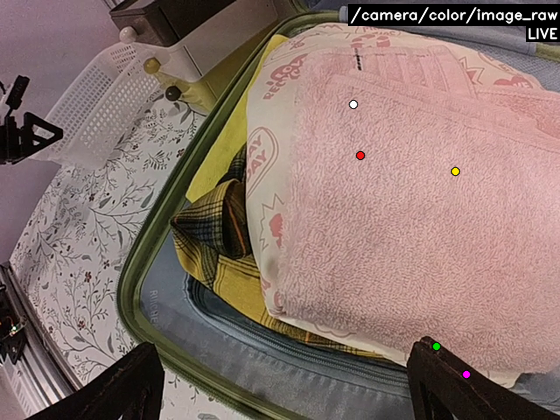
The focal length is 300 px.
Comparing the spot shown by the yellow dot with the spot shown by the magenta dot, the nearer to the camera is the spot shown by the magenta dot.
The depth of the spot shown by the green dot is 80 millimetres.
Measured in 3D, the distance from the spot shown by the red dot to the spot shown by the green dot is 92 millimetres.
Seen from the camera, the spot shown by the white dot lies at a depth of 149 millimetres.
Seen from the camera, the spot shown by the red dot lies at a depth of 139 millimetres.
